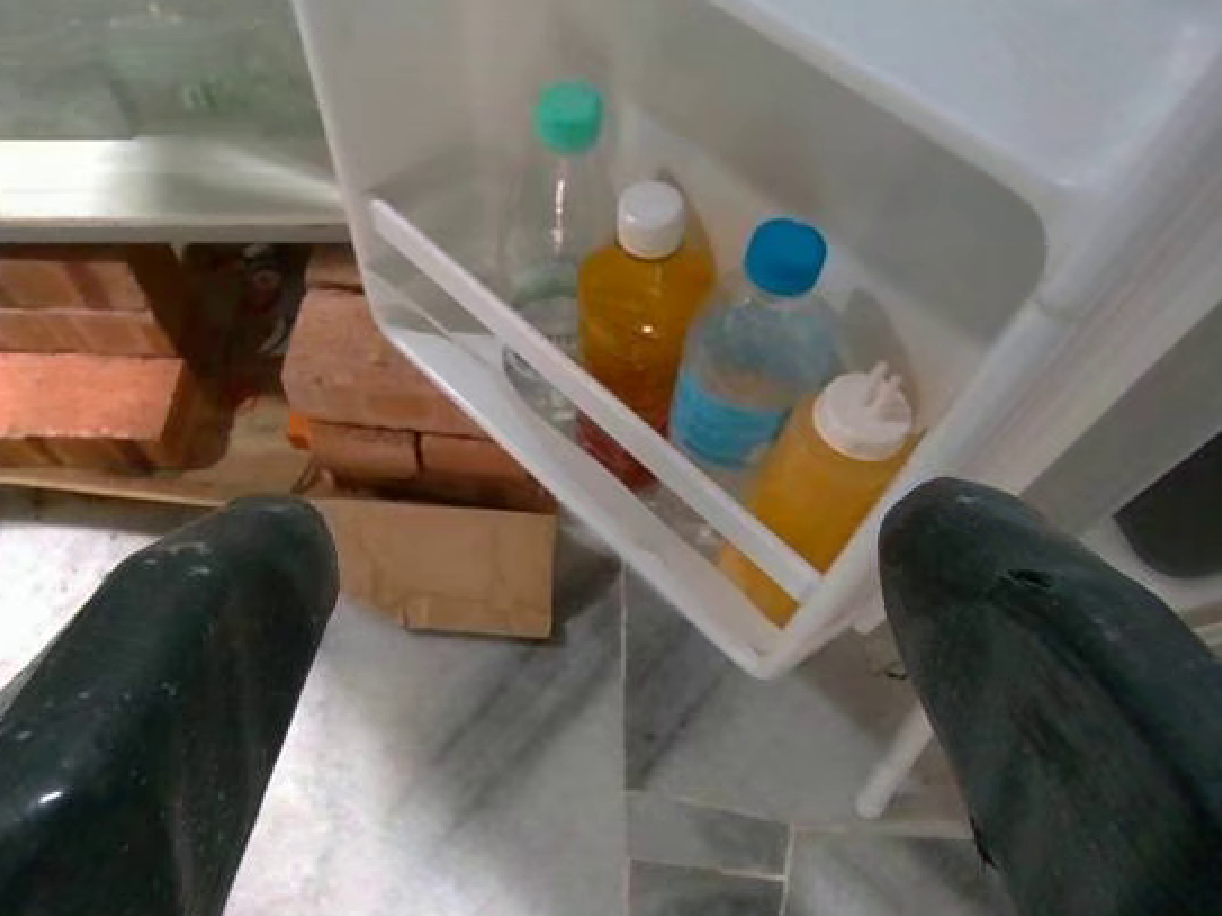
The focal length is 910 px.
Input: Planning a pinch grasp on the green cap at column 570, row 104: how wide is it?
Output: About 3.0cm.
